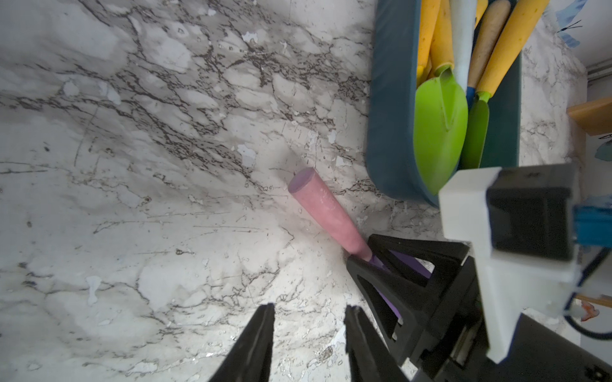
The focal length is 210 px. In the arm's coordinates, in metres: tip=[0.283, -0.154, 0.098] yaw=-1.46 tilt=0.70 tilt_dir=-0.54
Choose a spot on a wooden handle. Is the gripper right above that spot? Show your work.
Wooden handle: pixel (519, 16)
Where the gripper would land: (259, 268)
Gap right in the image ≈ 0.235 m
Gap up in the image ≈ 0.223 m
Image right, in the arm's axes = (cos(yaw), sin(yaw)) = (cos(-1.46), sin(-1.46)) = (0.111, -0.994)
Image up, in the arm's axes = (-sin(yaw), cos(yaw)) = (0.994, 0.111)
Move = gap right * image right + gap up * image up = 0.235 * (0.111, -0.994) + 0.223 * (0.994, 0.111) = (0.248, -0.209) m
Goal = tip + move = (0.283, -0.154) + (0.248, -0.209) = (0.531, -0.363) m
Length of the move = sqrt(0.248^2 + (-0.209)^2) = 0.324 m
Lined up (within 0.02 m)? 0.324 >= 0.02, so no
